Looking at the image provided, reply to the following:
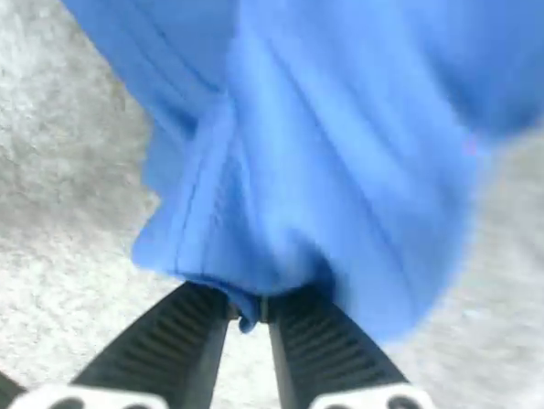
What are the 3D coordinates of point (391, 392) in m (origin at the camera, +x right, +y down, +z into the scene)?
(0.022, 0.035, 0.076)

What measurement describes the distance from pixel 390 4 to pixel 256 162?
5.7cm

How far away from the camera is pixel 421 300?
0.163m

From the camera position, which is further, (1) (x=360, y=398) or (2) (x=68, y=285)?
(2) (x=68, y=285)

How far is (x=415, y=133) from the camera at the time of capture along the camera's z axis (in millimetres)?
128

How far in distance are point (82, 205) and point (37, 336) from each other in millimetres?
92

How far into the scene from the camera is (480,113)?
0.125 meters

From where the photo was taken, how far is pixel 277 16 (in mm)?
112

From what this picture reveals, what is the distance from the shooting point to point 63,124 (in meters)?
0.145

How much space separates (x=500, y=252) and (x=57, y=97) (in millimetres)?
173

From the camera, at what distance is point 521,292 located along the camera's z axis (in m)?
0.175

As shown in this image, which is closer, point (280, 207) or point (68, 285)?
point (280, 207)

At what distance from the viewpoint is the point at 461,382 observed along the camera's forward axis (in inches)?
8.30

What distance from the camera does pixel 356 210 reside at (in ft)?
0.449

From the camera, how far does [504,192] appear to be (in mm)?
148

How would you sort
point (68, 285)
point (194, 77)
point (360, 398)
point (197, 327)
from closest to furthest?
1. point (360, 398)
2. point (197, 327)
3. point (194, 77)
4. point (68, 285)

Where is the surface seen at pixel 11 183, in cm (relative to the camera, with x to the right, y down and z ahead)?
(-10.0, -0.8, 16.0)

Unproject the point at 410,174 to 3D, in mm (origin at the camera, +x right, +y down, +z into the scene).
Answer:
(46, -10, 135)

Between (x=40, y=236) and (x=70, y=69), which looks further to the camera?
(x=40, y=236)

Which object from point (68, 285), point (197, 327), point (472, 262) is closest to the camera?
point (197, 327)

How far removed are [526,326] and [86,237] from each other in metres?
0.197

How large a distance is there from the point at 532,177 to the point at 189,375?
13.0cm

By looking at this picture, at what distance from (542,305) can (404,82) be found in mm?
126
